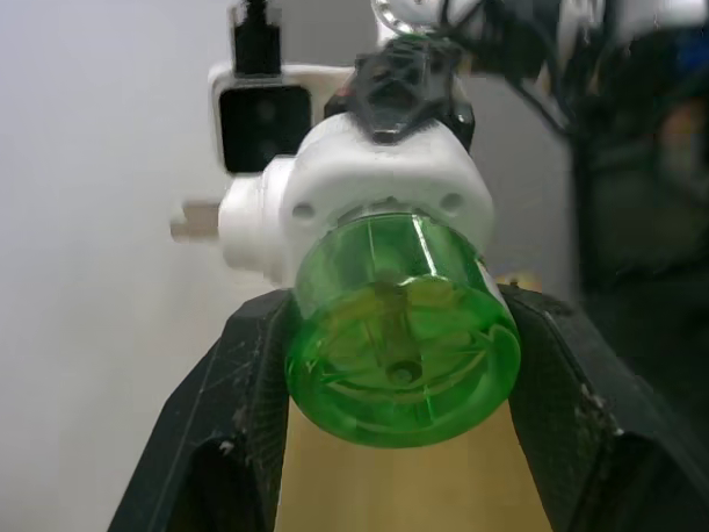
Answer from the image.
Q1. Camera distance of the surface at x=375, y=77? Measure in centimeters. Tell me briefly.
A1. The depth is 12.0cm.

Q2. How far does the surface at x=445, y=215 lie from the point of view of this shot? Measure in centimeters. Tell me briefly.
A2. Approximately 10.7cm.

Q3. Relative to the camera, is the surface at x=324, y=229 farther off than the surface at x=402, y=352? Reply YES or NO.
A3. YES

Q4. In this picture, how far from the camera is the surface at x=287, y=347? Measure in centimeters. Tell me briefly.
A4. Somewhere near 8.0cm.

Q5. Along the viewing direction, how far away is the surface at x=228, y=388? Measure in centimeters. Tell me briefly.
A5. 6.3cm.

